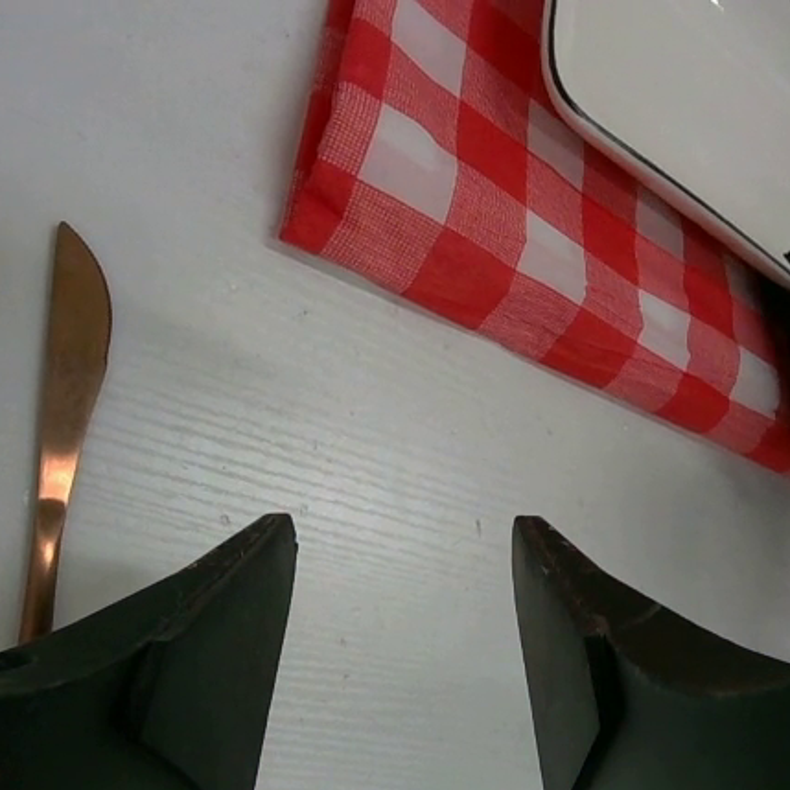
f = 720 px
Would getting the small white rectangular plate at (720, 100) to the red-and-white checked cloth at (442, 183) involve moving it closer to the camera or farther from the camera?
Closer
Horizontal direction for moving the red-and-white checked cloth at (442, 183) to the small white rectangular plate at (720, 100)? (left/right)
Right
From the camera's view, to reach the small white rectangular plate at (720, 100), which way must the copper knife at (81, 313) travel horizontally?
Right
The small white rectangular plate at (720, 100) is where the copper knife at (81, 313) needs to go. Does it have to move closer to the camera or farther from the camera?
Farther
